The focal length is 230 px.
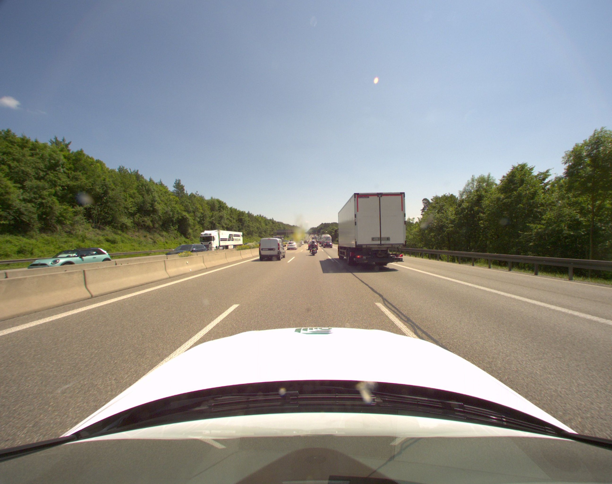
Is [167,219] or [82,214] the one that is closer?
[82,214]

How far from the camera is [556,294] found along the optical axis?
612cm

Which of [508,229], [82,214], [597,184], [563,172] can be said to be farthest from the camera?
[82,214]

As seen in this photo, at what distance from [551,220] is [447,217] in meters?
11.3

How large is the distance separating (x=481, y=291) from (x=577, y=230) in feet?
50.7

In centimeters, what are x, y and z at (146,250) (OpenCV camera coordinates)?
(-2820, 170, 3950)

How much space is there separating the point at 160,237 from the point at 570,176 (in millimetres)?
63998

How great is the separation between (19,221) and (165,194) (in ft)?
114

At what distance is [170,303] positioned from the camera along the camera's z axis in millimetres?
5954

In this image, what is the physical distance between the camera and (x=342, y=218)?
16.4 meters

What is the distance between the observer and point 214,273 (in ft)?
38.2

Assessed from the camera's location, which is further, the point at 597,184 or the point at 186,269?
the point at 597,184

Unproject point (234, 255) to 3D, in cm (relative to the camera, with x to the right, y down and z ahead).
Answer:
(-625, 124, 1898)

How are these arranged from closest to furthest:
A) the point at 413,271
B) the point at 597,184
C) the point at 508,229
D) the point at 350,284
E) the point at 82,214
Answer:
the point at 350,284 → the point at 413,271 → the point at 597,184 → the point at 508,229 → the point at 82,214

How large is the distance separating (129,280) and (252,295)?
16.1 ft

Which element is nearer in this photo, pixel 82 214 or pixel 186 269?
pixel 186 269

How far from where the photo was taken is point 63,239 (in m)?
31.3

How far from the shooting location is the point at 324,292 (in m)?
6.78

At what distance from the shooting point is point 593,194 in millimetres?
13547

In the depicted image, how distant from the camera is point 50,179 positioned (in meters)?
30.7

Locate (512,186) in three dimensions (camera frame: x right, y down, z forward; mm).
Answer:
(16600, -4388, 18778)

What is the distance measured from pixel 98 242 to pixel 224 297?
42.0 m

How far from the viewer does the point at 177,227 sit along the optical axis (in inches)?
2401
